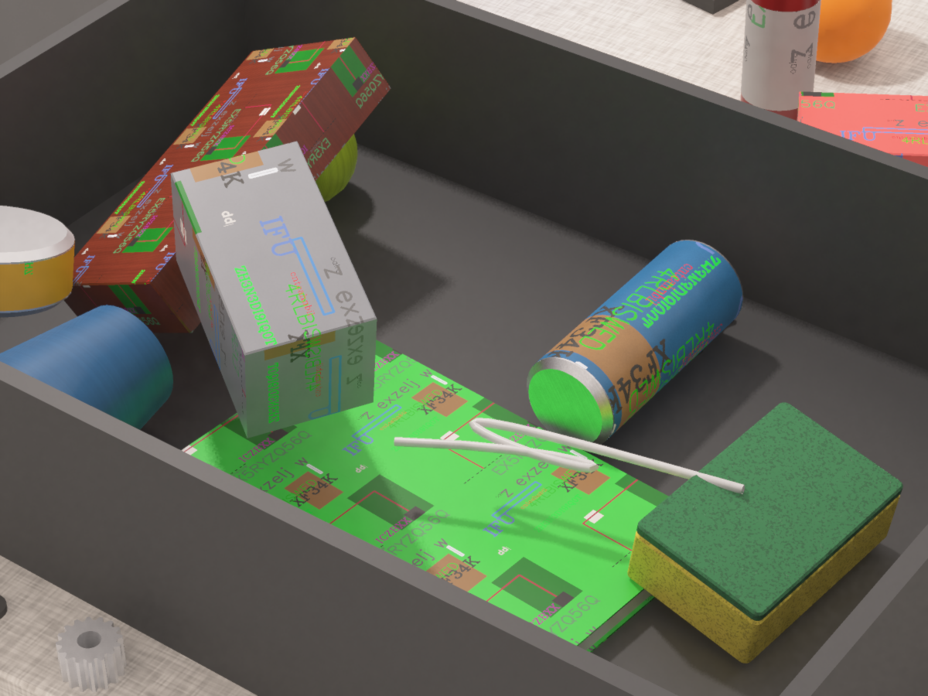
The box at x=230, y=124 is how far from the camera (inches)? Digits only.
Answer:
52.9
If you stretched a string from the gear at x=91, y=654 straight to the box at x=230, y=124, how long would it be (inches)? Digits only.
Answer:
13.3
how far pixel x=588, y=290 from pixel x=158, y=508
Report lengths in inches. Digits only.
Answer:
14.0
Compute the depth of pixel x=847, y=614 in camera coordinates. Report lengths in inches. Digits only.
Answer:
46.1
